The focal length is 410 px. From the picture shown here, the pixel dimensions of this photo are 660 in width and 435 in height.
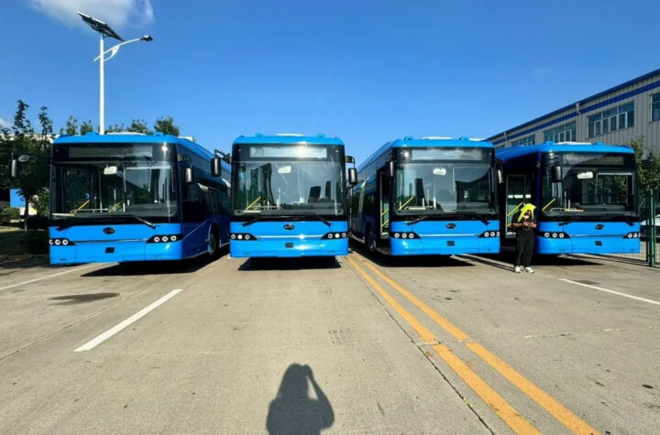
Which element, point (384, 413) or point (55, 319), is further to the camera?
point (55, 319)

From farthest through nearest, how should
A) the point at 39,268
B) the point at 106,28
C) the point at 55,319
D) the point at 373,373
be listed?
the point at 106,28, the point at 39,268, the point at 55,319, the point at 373,373

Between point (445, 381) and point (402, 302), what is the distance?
309 centimetres

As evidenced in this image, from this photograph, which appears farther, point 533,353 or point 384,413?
point 533,353

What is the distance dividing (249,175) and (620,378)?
843cm

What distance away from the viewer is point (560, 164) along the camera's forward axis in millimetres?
10977

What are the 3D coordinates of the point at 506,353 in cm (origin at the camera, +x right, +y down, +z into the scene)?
(183, 141, 427)

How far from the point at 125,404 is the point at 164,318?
110 inches

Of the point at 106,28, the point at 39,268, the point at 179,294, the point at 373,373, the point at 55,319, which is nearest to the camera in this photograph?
the point at 373,373

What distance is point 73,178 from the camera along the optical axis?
976 cm

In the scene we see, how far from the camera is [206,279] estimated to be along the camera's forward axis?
9.50 meters

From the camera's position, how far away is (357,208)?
56.4 feet

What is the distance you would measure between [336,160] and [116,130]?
28072 millimetres

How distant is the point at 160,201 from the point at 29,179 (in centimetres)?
1428

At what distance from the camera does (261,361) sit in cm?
418

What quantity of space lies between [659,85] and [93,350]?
3412 cm

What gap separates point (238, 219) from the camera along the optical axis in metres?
10.1

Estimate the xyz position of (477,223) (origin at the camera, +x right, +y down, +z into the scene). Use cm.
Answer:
(373, 16, 1045)

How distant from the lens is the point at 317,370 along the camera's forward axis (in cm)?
393

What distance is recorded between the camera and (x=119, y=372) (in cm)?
394

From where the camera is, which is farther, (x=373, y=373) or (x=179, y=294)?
(x=179, y=294)

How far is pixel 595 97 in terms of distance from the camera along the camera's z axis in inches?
1310

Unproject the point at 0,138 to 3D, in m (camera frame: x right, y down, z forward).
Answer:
(-14.71, -3.52, 18.42)
